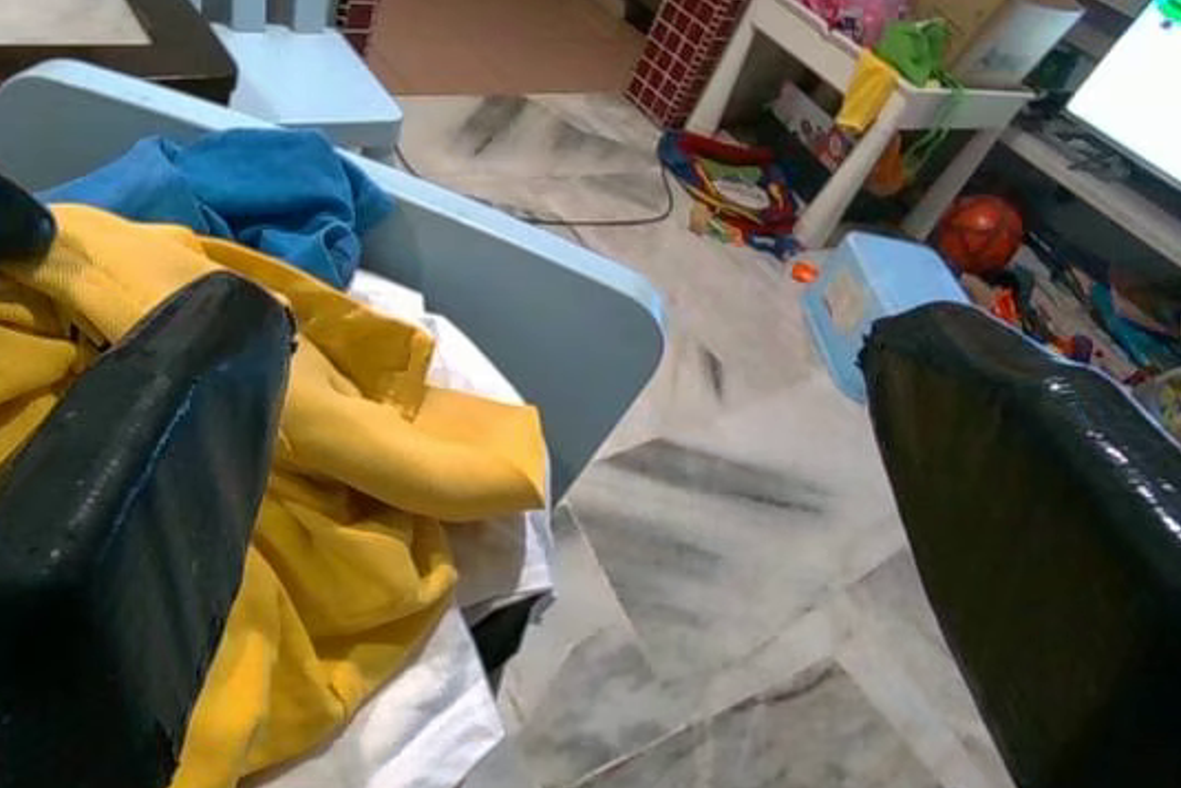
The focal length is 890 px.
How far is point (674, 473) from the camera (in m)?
1.27
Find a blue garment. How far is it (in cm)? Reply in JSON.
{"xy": [272, 190], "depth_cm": 40.7}
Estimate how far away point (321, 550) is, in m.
0.27
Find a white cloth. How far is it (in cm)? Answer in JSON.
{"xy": [413, 742], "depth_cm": 27.4}
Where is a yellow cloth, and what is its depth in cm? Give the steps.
Location: (875, 76)
Opposite edges: (855, 134), (882, 59)
Apparent span = √((882 − 855)² + (134 − 59)²) = 80 px
True span ≈ 14.5 cm
Depth = focal length × true span ÷ apparent span = 890 × 14.5 ÷ 80 = 161.3 cm
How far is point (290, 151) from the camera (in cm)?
41.7
